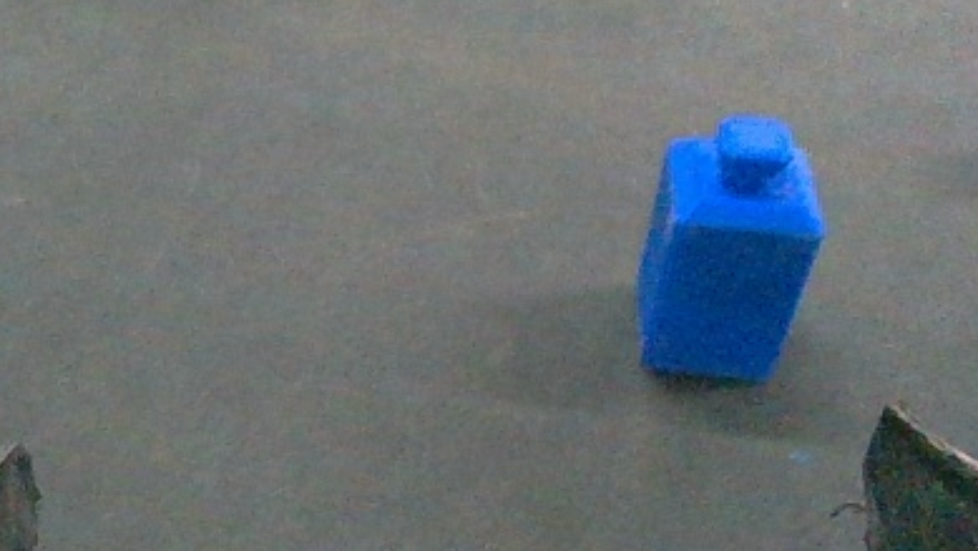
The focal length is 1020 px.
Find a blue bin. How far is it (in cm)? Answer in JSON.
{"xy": [740, 227], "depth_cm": 31.4}
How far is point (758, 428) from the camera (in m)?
0.345
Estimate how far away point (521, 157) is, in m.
0.469
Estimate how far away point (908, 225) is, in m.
0.425
